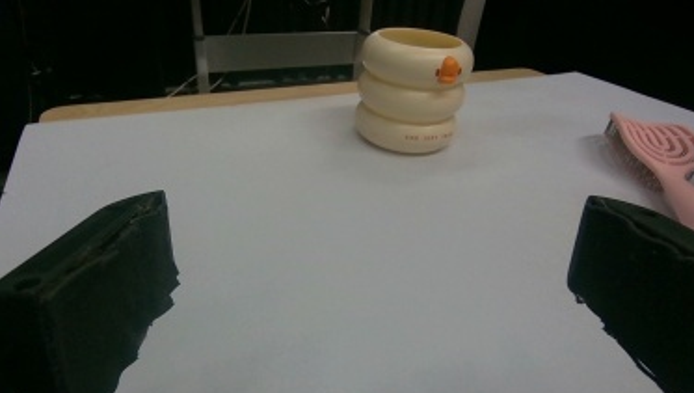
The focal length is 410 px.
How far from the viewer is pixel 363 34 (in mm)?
1894

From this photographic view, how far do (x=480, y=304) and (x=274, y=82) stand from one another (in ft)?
6.598

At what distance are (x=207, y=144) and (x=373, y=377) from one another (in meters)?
0.267

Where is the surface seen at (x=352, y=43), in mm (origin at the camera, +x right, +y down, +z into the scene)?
(25, -720, 1900)

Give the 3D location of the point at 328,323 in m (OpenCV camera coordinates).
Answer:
(-0.010, 0.068, 0.218)

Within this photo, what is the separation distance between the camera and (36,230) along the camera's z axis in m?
0.254

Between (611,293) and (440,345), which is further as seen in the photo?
(440,345)

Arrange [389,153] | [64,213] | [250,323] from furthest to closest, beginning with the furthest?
[389,153]
[64,213]
[250,323]

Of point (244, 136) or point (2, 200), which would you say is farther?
point (244, 136)

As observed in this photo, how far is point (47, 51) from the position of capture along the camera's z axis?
1.576m

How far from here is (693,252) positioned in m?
0.066

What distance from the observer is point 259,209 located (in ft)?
0.973

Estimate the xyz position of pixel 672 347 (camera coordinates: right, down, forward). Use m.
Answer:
(0.054, 0.025, 0.069)

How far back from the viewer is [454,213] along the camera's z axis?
1.038ft

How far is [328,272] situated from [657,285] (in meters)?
0.192

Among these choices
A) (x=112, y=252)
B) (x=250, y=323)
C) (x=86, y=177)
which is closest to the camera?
(x=112, y=252)

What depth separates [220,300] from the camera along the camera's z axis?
222mm

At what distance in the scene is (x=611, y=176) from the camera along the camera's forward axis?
396 millimetres

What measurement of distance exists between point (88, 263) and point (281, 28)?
2.057 m

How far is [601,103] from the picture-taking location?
579 mm

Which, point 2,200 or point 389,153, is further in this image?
point 389,153

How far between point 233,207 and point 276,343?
0.402 feet

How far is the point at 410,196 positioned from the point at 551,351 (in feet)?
0.497
